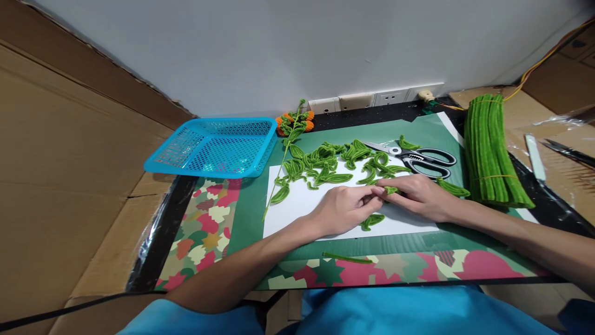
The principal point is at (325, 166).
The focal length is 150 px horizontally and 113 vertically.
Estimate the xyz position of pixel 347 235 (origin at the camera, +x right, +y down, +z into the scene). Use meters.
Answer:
(0.037, 0.156, 0.252)

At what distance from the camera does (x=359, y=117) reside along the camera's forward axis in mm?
410

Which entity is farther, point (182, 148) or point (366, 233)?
point (182, 148)

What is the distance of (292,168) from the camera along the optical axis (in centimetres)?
32.6

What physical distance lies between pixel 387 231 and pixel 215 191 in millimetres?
374

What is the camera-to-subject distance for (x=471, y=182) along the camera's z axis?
10.43 inches

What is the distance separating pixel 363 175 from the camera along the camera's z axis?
1.017 feet

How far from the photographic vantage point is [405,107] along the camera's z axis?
1.347 ft

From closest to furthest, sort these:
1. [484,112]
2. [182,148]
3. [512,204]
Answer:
[512,204] → [484,112] → [182,148]

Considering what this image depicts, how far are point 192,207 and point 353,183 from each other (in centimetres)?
35.7

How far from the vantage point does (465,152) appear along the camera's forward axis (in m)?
0.300

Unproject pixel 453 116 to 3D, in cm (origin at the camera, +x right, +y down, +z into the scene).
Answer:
(31.2, -16.0, 36.1)

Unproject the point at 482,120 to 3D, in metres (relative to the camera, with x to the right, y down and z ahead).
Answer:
(0.312, -0.120, 0.295)

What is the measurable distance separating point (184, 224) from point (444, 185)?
1.721 ft

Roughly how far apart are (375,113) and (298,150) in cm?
25.6

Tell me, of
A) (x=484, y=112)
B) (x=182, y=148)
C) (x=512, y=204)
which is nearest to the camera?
(x=512, y=204)

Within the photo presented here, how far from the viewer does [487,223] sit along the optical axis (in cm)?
19.7

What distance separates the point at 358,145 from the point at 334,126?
0.111 metres

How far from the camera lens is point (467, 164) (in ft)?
0.941

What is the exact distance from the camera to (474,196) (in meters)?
0.249

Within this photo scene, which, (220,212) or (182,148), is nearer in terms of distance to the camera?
(220,212)

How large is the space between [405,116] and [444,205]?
0.305m

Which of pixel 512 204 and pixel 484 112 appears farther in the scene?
pixel 484 112
